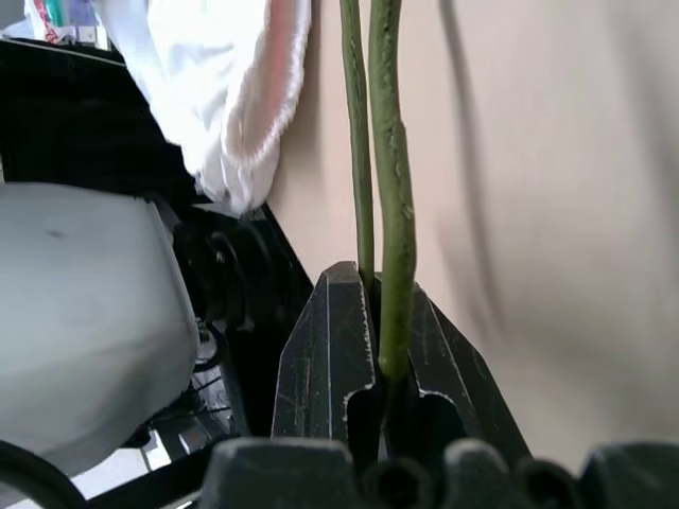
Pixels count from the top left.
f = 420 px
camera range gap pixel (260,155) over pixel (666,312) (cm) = 10
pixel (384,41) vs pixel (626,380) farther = pixel (626,380)
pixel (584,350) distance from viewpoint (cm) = 10
